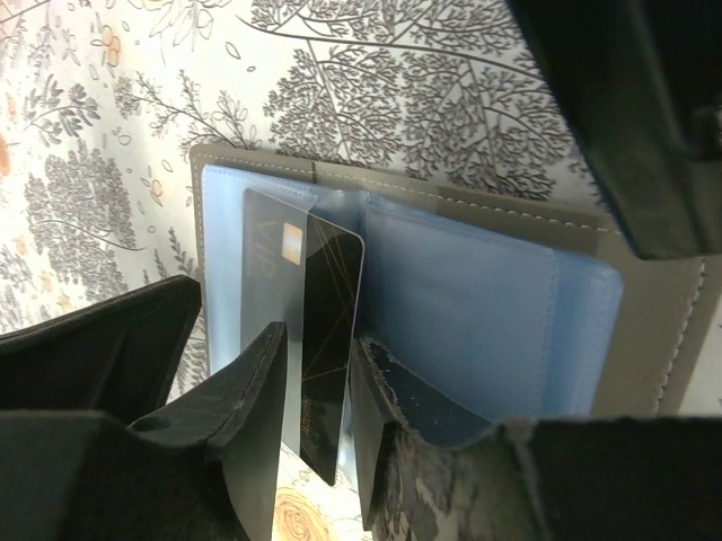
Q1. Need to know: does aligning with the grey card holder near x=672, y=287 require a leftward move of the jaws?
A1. no

